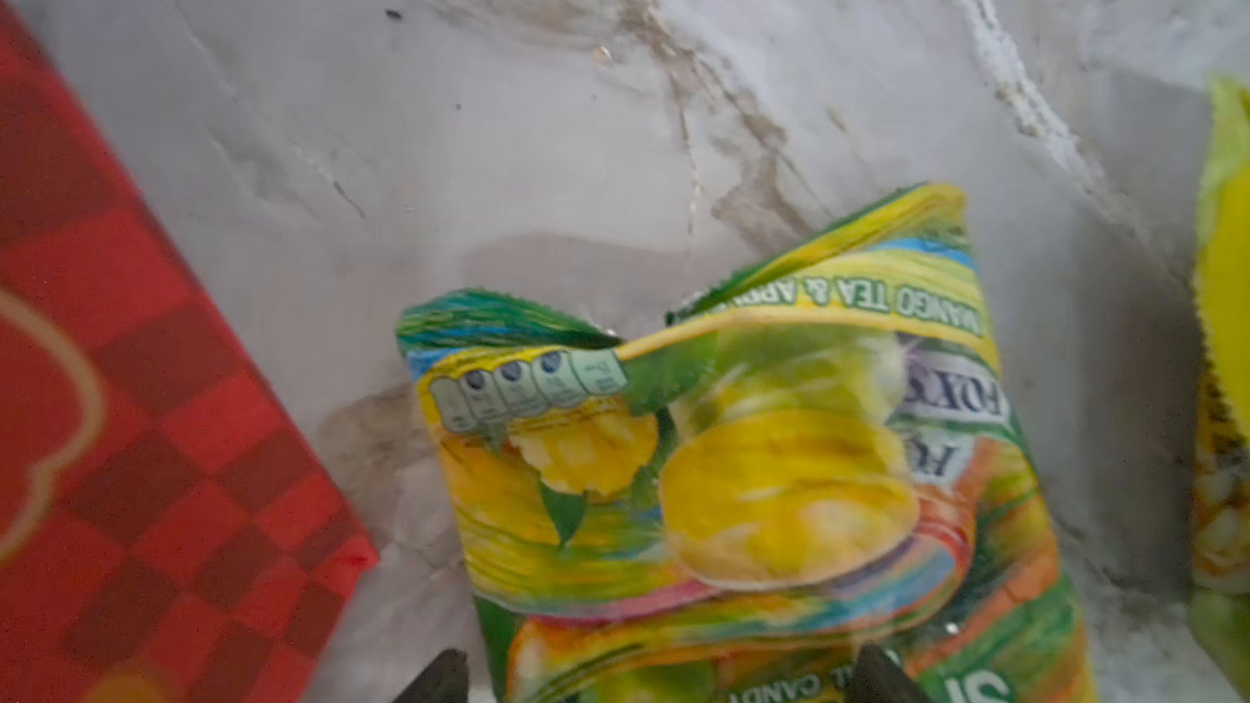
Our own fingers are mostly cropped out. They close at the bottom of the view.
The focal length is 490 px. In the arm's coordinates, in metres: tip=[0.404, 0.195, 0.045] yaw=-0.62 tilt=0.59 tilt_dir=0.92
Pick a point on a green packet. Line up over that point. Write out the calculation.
Green packet: at (745, 492)
Spot straight below the gripper: (662, 676)
Error right in the picture ≈ 0.016 m
Error up in the picture ≈ 0.033 m
Picture right, in the arm's axes = (cos(yaw), sin(yaw)) = (cos(-0.62), sin(-0.62)) = (0.814, -0.581)
Picture up, in the arm's axes = (-sin(yaw), cos(yaw)) = (0.581, 0.814)
Move = error right × picture right + error up × picture up = 0.016 × (0.814, -0.581) + 0.033 × (0.581, 0.814) = (0.032, 0.018) m
Target = tip + move = (0.404, 0.195) + (0.032, 0.018) = (0.436, 0.213) m
Distance to move = √(0.032² + 0.018²) = 0.037 m
Lined up already (within 0.02 m)? 0.037 ≥ 0.02, so no
